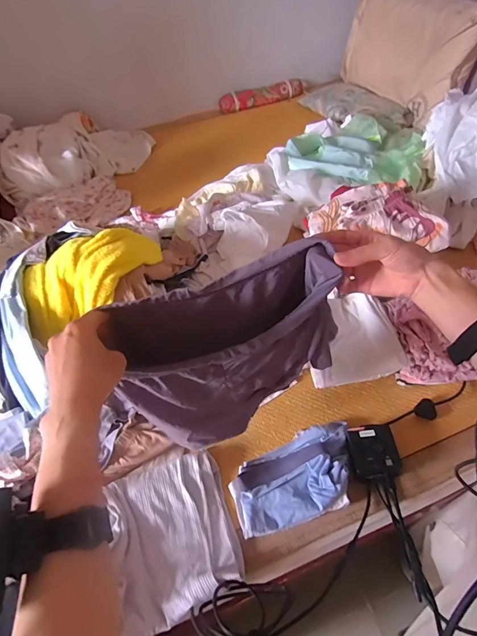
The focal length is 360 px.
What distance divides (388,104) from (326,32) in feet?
1.700

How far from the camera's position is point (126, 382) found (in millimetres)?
418

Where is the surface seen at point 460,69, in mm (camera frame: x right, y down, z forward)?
(736, -816, 1171)

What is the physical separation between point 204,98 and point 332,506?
204.2cm

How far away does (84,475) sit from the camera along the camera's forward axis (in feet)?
0.912

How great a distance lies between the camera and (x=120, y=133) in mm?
1605

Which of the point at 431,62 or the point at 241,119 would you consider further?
the point at 241,119

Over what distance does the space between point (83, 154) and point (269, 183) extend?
0.686m

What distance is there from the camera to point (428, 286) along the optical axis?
369 millimetres

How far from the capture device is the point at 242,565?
50.7 centimetres

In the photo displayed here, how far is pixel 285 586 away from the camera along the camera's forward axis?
0.481 metres

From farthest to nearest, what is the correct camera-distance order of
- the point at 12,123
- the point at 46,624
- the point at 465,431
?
1. the point at 12,123
2. the point at 465,431
3. the point at 46,624

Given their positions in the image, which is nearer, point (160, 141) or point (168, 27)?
point (160, 141)

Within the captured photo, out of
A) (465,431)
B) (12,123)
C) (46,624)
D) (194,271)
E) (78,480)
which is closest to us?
(46,624)

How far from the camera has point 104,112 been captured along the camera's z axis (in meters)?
1.914

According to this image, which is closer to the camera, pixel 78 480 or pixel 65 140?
pixel 78 480

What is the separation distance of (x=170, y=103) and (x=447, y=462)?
2.076 meters

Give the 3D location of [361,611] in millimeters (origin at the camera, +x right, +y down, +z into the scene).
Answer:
(293, 697, 801)

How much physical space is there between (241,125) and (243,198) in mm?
647

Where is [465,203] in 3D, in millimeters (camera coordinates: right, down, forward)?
(582, -292, 892)

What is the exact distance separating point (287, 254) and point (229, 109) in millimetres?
1563

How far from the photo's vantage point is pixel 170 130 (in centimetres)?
162.9

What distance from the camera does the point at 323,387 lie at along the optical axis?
687 mm
